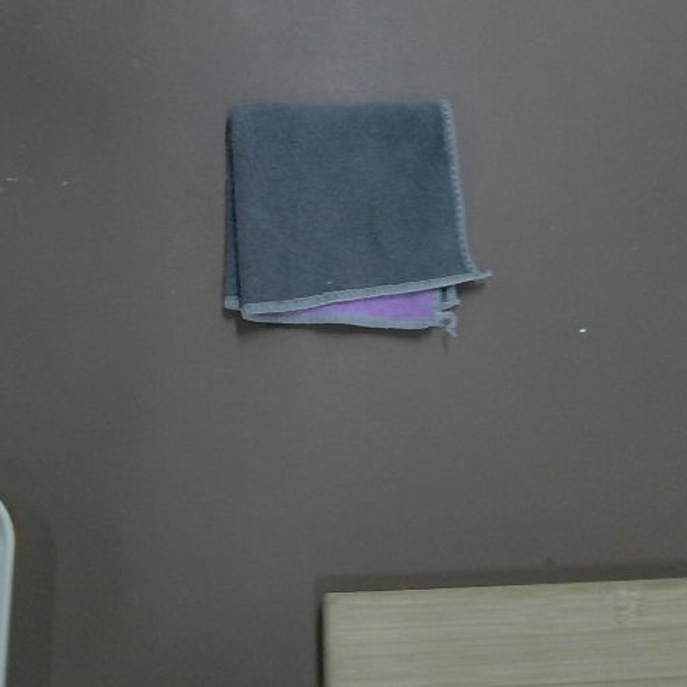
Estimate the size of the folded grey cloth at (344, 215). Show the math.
Real span ≈ 12.9 cm
Edges: (227, 213), (464, 219)
Span in pixels = √((464 − 227)² + (219 − 213)²) = 237 px
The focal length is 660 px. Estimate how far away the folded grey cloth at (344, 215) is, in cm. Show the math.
Depth = focal length × real span / span in pixels = 660 × 12.9 / 237 = 35.9 cm
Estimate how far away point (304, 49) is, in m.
0.388
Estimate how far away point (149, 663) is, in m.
0.308
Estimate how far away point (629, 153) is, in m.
0.389
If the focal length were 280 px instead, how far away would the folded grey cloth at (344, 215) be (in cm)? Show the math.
Depth = focal length × real span / span in pixels = 280 × 12.9 / 237 = 15.2 cm
